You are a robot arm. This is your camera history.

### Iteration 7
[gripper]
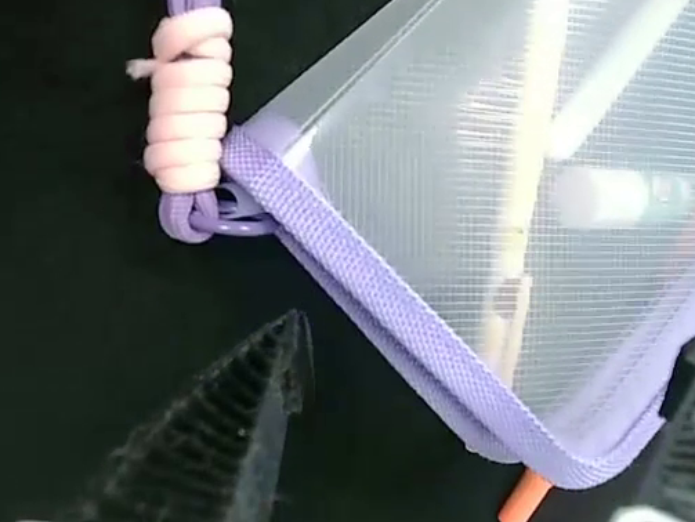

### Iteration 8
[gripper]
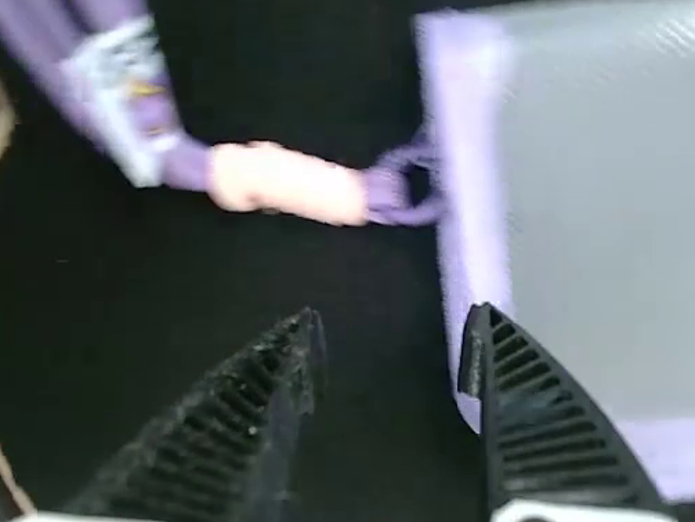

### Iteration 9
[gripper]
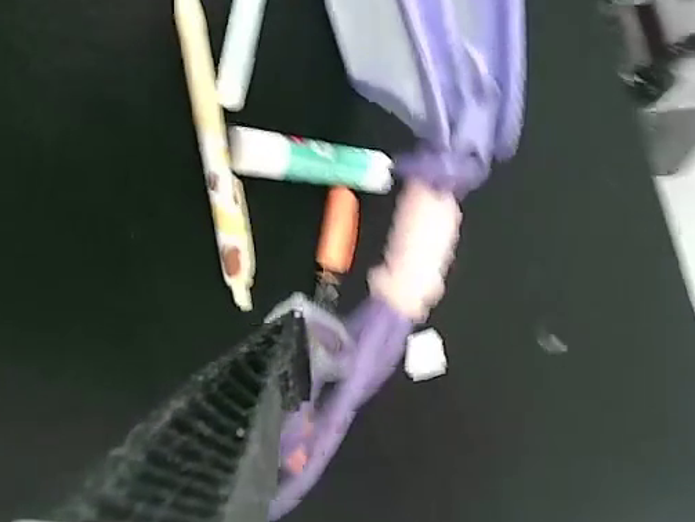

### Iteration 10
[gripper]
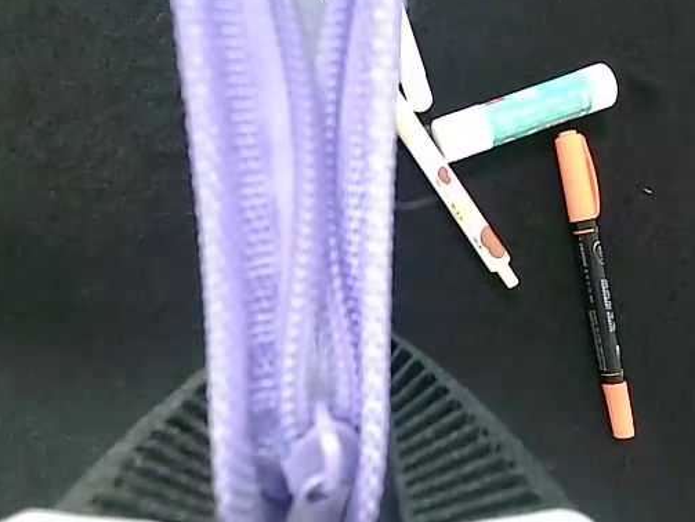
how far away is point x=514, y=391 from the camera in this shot 28.0 centimeters
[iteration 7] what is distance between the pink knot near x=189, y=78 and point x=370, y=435 11.5 centimeters
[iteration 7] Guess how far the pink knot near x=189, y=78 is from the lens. 13.3 centimeters
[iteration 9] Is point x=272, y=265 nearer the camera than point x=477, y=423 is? Yes
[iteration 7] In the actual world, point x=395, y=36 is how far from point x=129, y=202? 7.8 centimeters
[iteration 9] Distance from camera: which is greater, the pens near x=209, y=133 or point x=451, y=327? Point x=451, y=327
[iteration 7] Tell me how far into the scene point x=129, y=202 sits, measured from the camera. 14.4 centimeters
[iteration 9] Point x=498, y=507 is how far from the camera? 40.7 centimeters
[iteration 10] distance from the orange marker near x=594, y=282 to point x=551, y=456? 8.0 centimeters
